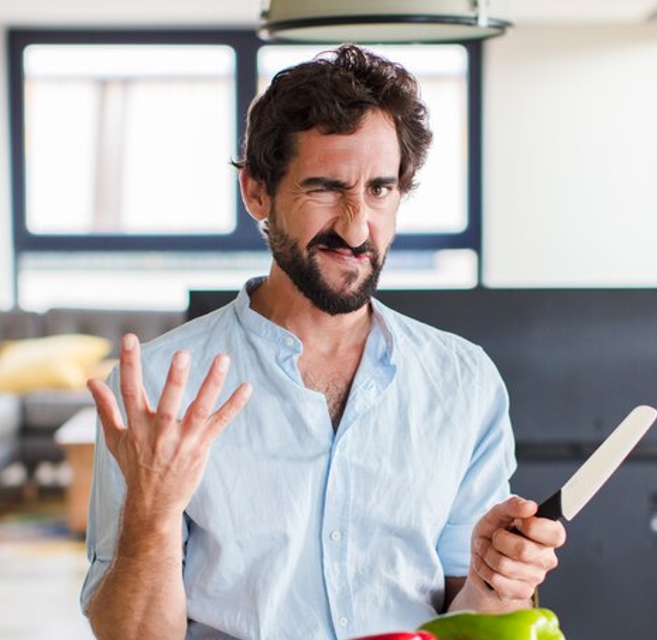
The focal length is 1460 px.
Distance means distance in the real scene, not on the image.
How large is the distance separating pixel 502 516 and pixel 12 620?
3.63m

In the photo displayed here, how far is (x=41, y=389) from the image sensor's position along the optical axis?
7297mm

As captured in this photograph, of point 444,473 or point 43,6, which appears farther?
point 43,6

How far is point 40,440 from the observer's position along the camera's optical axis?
23.3ft

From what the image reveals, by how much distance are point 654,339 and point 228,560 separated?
1386mm

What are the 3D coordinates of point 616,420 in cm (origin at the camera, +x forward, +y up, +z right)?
(287, -20, 57)

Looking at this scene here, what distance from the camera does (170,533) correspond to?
4.88 feet

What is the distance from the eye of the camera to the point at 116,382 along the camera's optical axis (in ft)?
5.99

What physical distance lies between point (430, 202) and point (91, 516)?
276 inches

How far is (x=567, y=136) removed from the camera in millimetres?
8285

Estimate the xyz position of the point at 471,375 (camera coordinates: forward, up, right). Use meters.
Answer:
(1.89, -0.07, 0.19)

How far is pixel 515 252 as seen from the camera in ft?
27.3

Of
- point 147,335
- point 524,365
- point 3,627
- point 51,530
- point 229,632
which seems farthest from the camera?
point 147,335

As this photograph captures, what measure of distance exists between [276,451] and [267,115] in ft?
1.40

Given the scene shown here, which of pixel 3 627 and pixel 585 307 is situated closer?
pixel 585 307

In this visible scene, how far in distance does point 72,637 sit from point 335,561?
3103 millimetres

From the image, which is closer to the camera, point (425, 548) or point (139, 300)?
point (425, 548)

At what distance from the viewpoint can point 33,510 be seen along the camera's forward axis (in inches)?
275

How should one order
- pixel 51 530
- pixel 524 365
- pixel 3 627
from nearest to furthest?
1. pixel 524 365
2. pixel 3 627
3. pixel 51 530

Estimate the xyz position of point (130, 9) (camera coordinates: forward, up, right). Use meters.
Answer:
(7.37, 1.56, -0.99)

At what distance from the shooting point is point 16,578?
5455 mm

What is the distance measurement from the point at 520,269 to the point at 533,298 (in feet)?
18.4

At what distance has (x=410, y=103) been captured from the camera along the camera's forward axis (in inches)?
72.8
